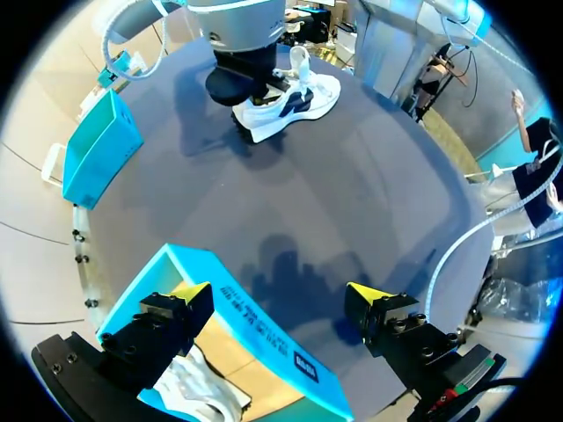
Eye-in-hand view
Measured from the camera, the point at (427, 260) is 308 mm away.
The point at (194, 153) has a depth from the camera of 393 mm.
The point at (342, 168) sits 367 mm from the camera.
The point at (175, 213) sits 359 mm from the camera.
The point at (257, 195) sits 359 mm from the camera.
